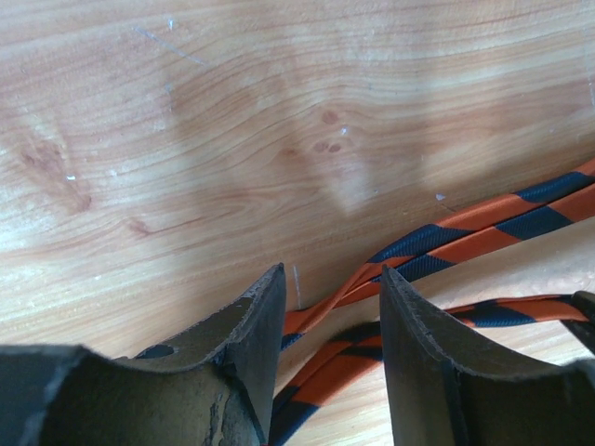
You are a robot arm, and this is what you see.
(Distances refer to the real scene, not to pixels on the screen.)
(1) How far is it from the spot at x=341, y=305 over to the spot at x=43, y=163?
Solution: About 122 mm.
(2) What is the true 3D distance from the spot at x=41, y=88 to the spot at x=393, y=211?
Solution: About 125 mm.
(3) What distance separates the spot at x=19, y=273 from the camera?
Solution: About 152 mm.
